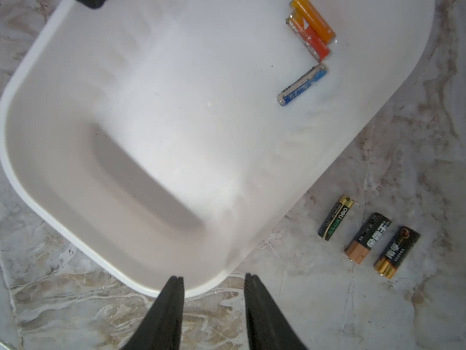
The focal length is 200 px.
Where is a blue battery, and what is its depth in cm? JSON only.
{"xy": [302, 85], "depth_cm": 17.0}
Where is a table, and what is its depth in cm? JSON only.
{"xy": [332, 318], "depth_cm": 20.8}
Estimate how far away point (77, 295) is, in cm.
19.9
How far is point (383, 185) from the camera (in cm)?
18.9
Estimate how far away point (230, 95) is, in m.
0.170
